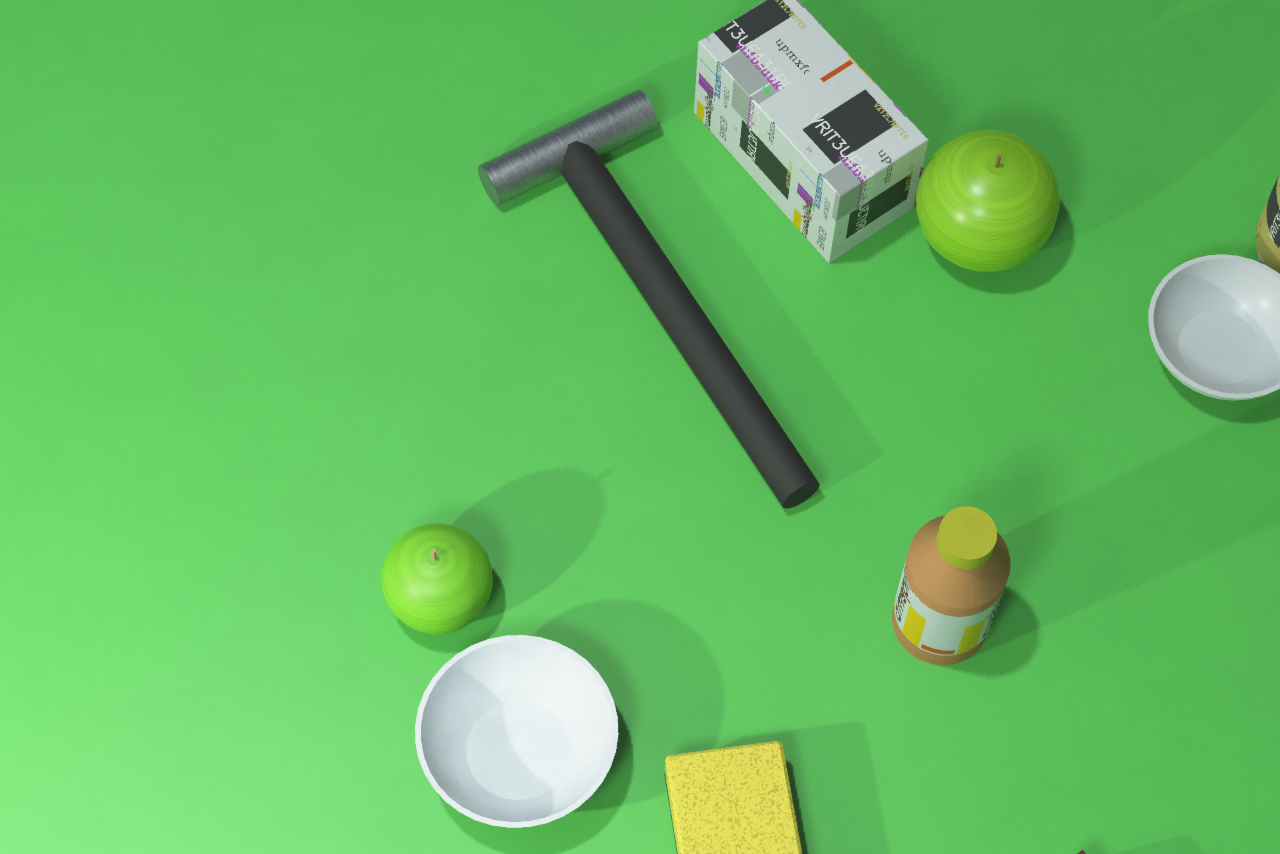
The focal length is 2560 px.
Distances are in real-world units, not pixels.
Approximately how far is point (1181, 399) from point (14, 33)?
0.75 m

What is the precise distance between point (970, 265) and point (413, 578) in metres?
0.38

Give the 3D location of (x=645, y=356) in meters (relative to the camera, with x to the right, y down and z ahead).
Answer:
(0.003, -0.041, 1.500)

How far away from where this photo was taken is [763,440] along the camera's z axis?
1449mm

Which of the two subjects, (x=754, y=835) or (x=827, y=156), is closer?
(x=754, y=835)

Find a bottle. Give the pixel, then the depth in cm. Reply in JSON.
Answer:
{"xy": [951, 587], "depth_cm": 133.7}

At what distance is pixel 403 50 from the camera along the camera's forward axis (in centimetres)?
159.3

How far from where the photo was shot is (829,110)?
1487 millimetres

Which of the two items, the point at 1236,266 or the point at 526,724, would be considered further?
the point at 1236,266

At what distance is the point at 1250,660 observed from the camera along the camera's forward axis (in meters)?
1.42

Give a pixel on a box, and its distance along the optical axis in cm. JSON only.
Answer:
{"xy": [808, 125], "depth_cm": 148.2}

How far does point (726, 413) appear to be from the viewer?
1.46 meters

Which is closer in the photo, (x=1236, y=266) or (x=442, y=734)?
(x=442, y=734)

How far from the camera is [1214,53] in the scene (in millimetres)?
1602

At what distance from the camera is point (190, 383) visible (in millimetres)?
1487

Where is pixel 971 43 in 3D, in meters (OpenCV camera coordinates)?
(0.207, -0.240, 1.602)

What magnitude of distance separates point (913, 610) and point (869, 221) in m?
0.26

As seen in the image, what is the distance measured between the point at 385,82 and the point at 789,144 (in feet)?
0.88

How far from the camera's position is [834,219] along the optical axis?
58.48 inches
